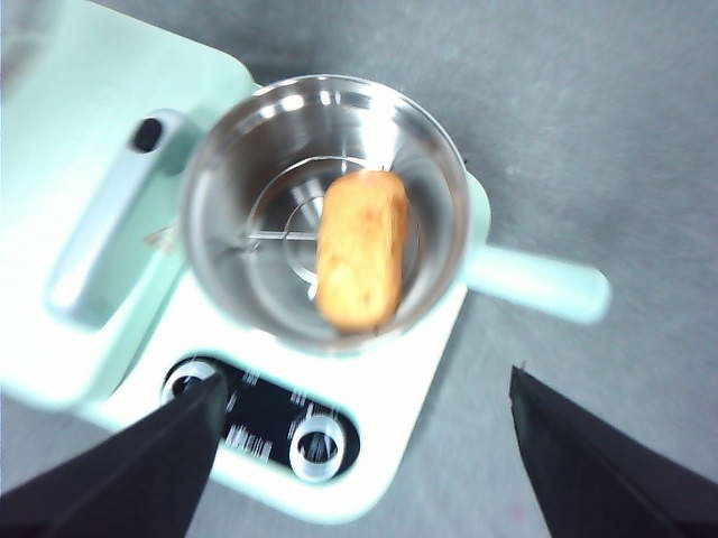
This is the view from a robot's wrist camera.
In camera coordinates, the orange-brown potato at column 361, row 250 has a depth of 10.4 inches.
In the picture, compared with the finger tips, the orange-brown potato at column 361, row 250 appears higher.
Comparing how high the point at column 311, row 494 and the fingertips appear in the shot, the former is lower.
